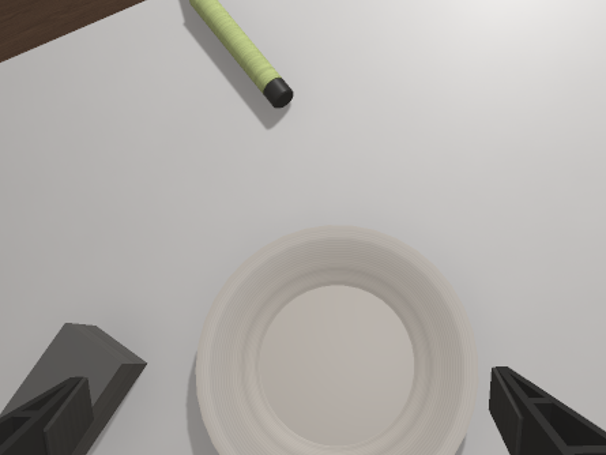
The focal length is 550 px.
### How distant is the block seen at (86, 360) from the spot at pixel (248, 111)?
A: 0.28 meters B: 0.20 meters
B

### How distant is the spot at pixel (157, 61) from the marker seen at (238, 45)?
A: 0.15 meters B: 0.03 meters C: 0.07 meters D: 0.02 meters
C

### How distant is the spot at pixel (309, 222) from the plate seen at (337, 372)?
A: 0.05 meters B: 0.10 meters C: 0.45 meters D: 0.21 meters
B

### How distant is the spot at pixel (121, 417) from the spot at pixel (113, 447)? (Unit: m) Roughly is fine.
0.02 meters

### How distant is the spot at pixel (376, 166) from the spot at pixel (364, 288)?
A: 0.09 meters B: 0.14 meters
A

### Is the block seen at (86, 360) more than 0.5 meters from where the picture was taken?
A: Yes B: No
B

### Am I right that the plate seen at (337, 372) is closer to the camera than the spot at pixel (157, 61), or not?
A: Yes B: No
A

